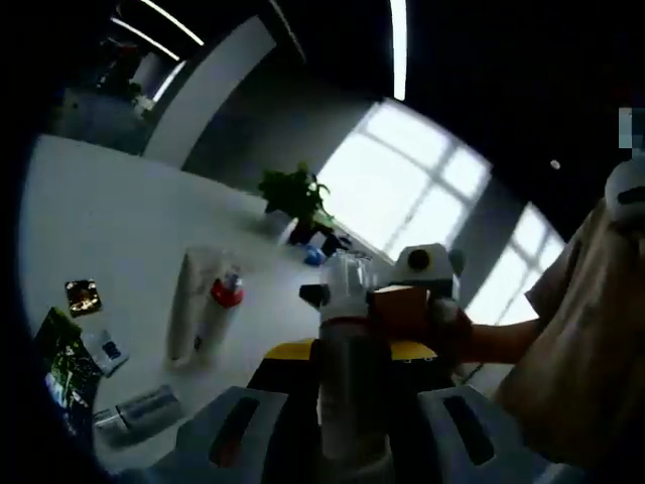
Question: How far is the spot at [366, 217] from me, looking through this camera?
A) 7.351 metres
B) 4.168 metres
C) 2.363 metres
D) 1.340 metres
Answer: C

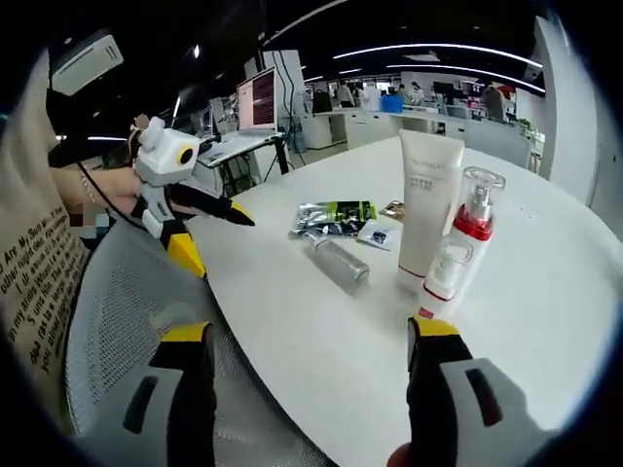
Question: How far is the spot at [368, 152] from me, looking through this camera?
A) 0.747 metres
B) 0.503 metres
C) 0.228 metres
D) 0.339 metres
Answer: A

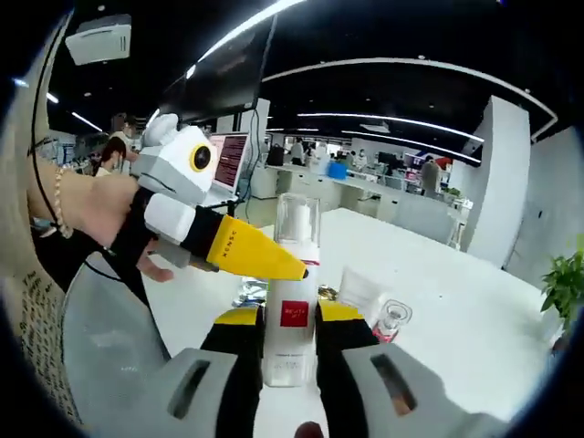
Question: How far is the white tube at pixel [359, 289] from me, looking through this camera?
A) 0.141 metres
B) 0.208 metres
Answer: B

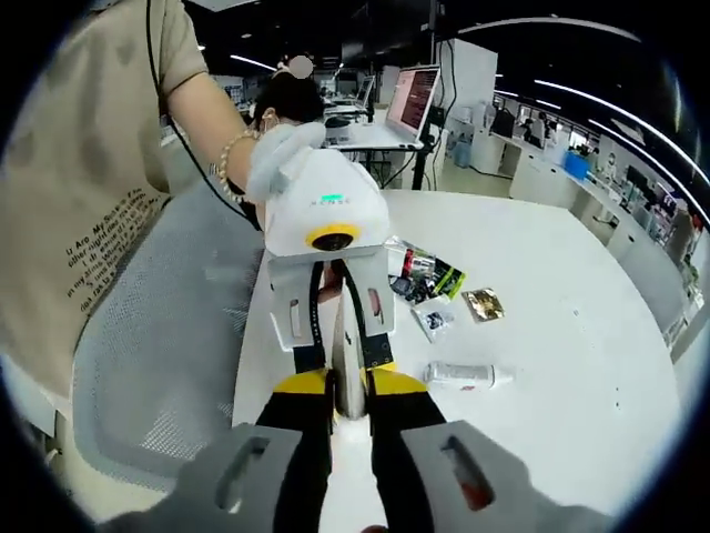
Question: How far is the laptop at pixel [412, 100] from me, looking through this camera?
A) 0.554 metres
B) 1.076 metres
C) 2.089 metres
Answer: A

